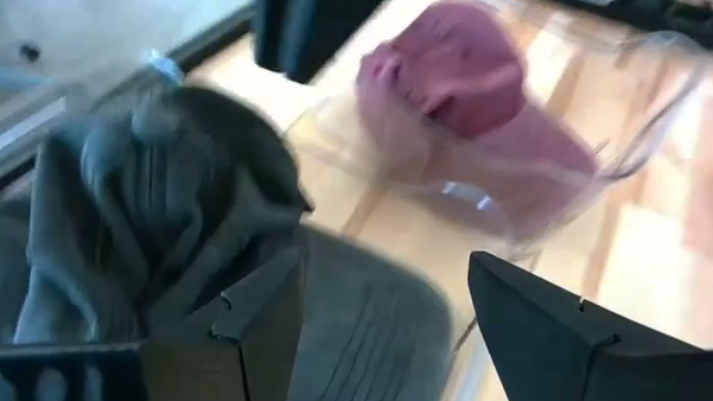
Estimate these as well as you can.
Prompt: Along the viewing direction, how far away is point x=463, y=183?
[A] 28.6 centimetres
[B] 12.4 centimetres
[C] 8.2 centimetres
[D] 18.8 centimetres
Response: [A] 28.6 centimetres

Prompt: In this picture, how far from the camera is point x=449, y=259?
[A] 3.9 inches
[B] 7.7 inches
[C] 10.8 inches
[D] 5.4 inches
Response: [C] 10.8 inches

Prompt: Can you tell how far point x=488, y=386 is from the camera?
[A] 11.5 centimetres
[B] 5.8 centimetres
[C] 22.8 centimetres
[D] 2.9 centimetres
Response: [C] 22.8 centimetres

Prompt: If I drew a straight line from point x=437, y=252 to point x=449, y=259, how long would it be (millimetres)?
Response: 10 millimetres.

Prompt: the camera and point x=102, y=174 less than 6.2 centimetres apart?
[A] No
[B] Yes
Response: [A] No

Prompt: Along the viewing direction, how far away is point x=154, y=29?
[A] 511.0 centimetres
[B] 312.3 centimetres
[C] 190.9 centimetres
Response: [C] 190.9 centimetres

